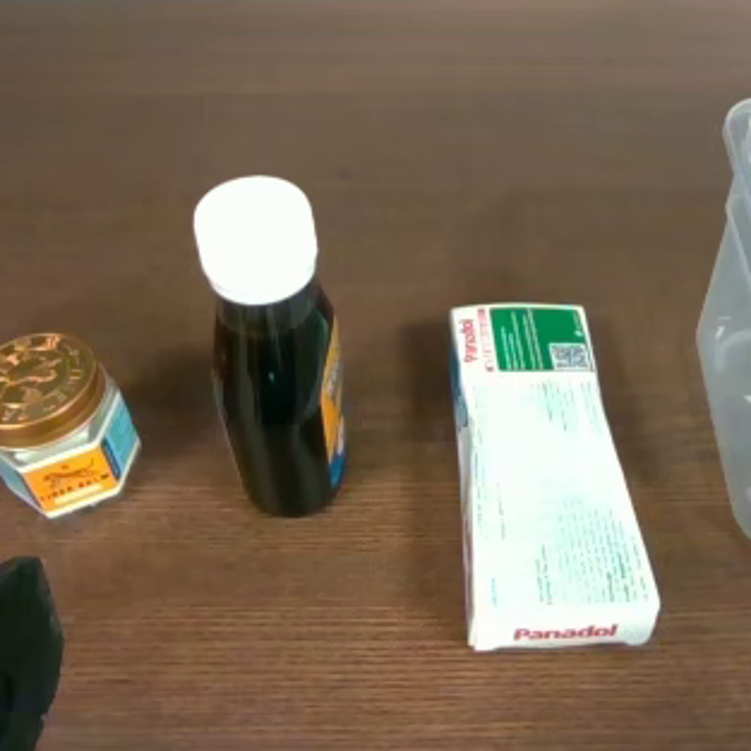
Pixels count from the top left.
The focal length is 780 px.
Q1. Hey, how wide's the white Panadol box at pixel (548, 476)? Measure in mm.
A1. About 50 mm

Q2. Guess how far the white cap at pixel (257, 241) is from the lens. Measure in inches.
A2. About 7.6 in

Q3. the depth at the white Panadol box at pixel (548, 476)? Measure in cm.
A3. About 24.0 cm

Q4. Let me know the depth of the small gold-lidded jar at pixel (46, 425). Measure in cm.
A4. About 22.8 cm

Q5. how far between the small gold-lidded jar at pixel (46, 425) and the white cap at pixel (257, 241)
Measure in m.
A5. About 0.093 m

